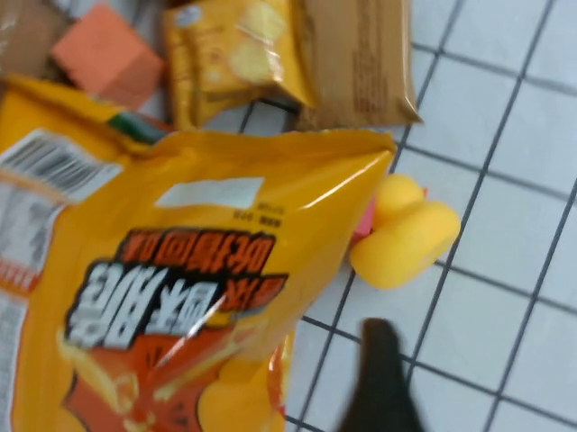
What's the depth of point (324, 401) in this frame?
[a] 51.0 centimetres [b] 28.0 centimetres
[b] 28.0 centimetres
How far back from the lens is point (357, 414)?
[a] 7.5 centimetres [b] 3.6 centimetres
[a] 7.5 centimetres
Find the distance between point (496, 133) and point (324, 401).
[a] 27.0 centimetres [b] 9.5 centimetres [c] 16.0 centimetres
[c] 16.0 centimetres
